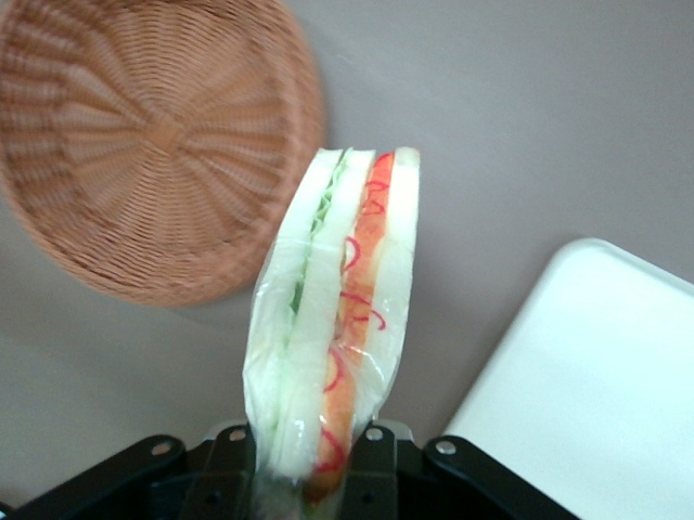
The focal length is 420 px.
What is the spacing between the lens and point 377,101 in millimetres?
363

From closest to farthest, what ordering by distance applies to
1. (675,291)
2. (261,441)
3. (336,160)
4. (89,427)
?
(261,441) → (336,160) → (675,291) → (89,427)

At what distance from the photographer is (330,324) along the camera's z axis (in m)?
0.142

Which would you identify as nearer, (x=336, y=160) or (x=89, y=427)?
(x=336, y=160)

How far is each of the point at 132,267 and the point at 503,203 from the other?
1.122 ft

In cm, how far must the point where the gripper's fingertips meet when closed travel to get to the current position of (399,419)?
28.4

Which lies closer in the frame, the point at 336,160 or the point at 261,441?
the point at 261,441

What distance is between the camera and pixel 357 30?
35.4 cm

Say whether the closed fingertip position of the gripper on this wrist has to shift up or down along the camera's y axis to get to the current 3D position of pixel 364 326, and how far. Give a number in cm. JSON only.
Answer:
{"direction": "up", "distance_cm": 3.2}

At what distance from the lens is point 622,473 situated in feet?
1.308

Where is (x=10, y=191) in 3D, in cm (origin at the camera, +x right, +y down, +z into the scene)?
(-29.7, -6.5, 36.6)

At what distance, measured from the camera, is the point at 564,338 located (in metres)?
0.381

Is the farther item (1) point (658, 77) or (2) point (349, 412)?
(1) point (658, 77)

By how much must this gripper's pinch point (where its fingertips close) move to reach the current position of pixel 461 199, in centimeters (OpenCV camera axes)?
(11.1, -11.1, 20.8)

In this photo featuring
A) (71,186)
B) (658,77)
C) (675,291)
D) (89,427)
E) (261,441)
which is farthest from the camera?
(89,427)

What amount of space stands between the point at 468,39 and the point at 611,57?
0.373 ft

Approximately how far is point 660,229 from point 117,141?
19.21 inches

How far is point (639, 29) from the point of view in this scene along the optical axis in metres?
0.330

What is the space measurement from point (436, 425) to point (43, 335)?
0.426 m

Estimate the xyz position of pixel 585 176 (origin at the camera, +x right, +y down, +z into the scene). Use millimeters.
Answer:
(200, -76, 356)

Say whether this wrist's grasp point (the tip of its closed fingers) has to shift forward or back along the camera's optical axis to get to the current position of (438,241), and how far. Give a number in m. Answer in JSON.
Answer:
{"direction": "forward", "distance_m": 0.218}

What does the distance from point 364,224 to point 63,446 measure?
0.505 meters

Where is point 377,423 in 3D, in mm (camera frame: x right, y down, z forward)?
(8, 46, 124)

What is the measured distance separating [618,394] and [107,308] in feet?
1.663

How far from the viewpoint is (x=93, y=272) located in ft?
1.238

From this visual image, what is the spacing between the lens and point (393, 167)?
7.55 inches

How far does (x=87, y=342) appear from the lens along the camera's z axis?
44.6 cm
